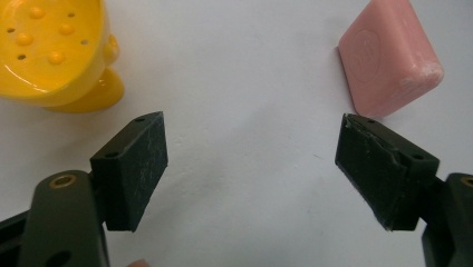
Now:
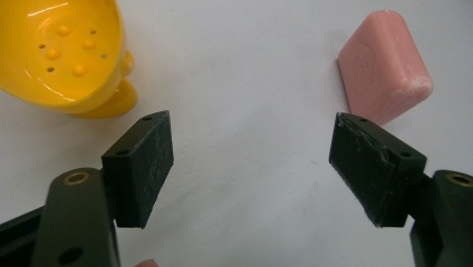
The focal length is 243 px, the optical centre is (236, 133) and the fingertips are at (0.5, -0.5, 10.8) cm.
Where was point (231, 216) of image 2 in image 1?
[230, 216]
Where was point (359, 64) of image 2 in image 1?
[363, 52]
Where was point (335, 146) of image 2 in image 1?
[342, 147]
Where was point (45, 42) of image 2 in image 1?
[14, 26]
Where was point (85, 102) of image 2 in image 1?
[61, 94]
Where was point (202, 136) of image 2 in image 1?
[197, 130]
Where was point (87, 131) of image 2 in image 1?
[68, 127]
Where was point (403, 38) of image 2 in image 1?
[411, 22]
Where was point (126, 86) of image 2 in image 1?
[111, 76]
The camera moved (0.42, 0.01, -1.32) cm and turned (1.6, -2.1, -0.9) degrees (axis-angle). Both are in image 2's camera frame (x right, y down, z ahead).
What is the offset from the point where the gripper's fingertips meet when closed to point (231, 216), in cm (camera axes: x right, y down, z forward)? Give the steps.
Same point in image 1: (230, 216)
Lens distortion: small
Corrected for the turn = (230, 216) rotated by (-1.6, 2.1, 0.9) degrees = (238, 224)
Shift in y = 224 - 216 = 8 px, too small to triangulate
Depth by eye ≈ 15.0 cm
Right of the camera = (x - centre x) × depth / focal length = (231 - 236) × 15.0 / 243 = -0.3 cm
Down from the camera = (y - centre y) × depth / focal length = (216 - 133) × 15.0 / 243 = 5.1 cm
From the fingertips = (right, down, depth) - fingertips = (-0.3, 5.1, 15.0) - (0.5, -0.5, 10.8) = (-0.8, 5.6, 4.2) cm
Would the fingertips close on that exact spot? no
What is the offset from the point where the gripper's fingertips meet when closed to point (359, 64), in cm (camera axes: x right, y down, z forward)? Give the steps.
Same point in image 1: (363, 52)
Lens distortion: small
Corrected for the turn = (363, 52) rotated by (-1.6, 2.1, 0.9) degrees = (375, 60)
Shift in x = 375 - 359 = 16 px
Pixels from centre = 375 - 236 = 139 px
Depth = (focal length × move right - pixels from centre × move ahead) / shift = (243 × 0.42 - 139 × (-1.32)) / 16 = (102.06 - (-183.48)) / 16 = 285.54 / 16 = 17.8 cm
Right of the camera = (x - centre x) × depth / focal length = (359 - 236) × 17.8 / 243 = 9.0 cm
Down from the camera = (y - centre y) × depth / focal length = (64 - 133) × 17.8 / 243 = -5.1 cm
From the fingertips = (right, down, depth) - fingertips = (9.0, -5.1, 17.8) - (0.5, -0.5, 10.8) = (8.5, -4.6, 7.0) cm
Would the fingertips close on that exact spot? no
